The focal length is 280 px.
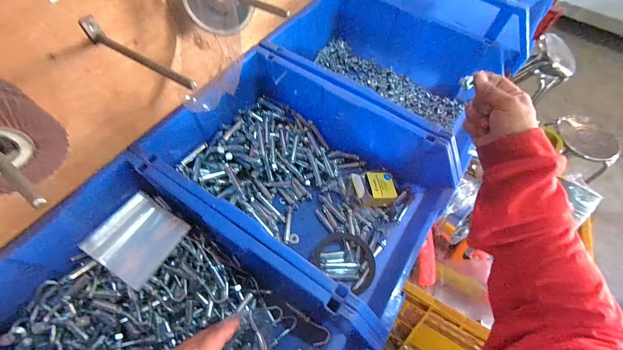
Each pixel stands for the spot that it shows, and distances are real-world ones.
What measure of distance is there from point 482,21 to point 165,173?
2.126 feet

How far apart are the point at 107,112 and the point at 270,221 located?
0.949 feet

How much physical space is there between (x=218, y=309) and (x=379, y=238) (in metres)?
0.293

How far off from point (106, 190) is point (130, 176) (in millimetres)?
38

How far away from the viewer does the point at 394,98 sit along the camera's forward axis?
685 millimetres

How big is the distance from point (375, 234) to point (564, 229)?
0.261m

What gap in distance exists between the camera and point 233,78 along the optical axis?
15.88 inches

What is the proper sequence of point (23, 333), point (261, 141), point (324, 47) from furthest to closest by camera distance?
1. point (324, 47)
2. point (261, 141)
3. point (23, 333)

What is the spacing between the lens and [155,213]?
45.4 cm

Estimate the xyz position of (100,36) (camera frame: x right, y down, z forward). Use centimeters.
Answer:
(-23.2, -15.3, 30.9)

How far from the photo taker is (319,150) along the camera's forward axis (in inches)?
22.39

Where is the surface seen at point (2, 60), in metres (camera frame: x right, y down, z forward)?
(-0.284, -0.105, 0.259)

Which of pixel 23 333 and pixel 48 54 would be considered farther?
pixel 23 333

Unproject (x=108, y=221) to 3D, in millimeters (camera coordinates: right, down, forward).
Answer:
(-308, 70, 425)

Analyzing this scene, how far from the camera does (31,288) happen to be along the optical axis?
0.369m

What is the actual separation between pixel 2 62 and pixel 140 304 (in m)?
0.327

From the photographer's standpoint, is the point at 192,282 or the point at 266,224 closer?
the point at 192,282

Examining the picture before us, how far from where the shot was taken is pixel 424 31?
0.635 m

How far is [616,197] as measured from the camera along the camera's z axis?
1552mm

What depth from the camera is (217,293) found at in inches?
16.67

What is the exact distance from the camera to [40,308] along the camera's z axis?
37.7 cm

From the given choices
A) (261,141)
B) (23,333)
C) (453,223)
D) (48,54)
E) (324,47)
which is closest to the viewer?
(48,54)
